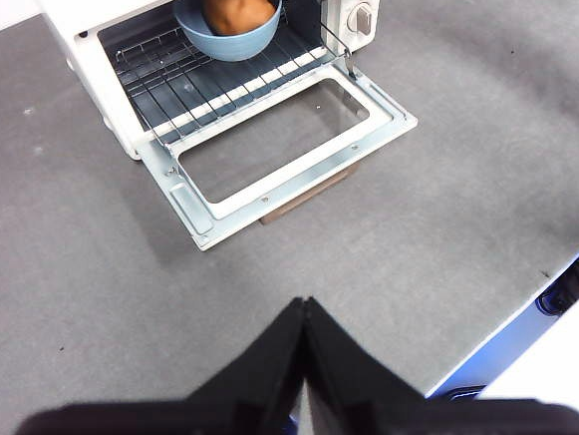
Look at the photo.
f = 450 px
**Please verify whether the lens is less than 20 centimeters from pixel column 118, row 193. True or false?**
false

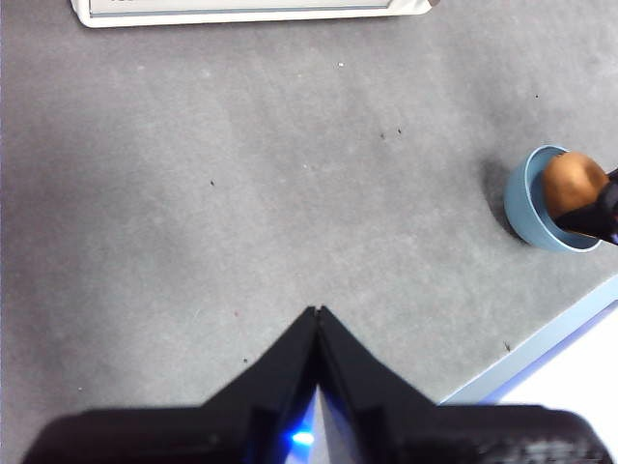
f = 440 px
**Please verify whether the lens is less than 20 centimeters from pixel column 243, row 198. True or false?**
false

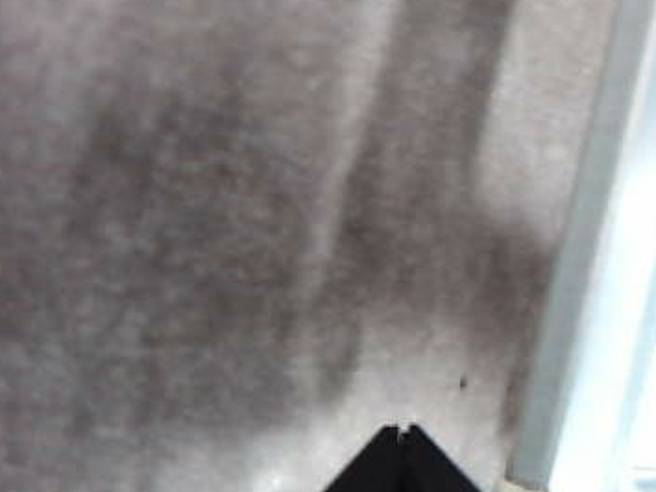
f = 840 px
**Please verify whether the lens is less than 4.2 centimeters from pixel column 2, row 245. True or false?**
false

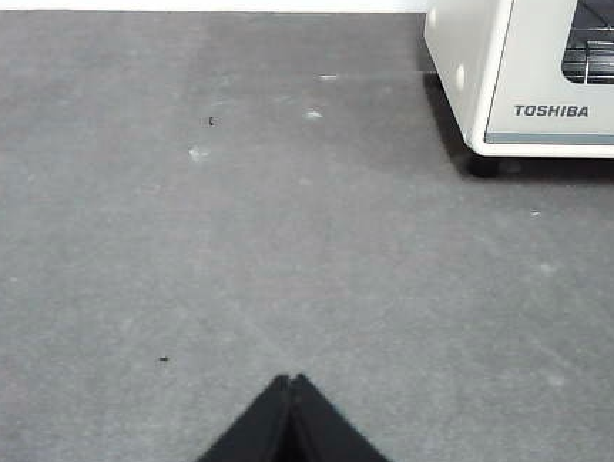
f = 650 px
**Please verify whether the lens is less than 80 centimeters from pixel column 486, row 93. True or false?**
true

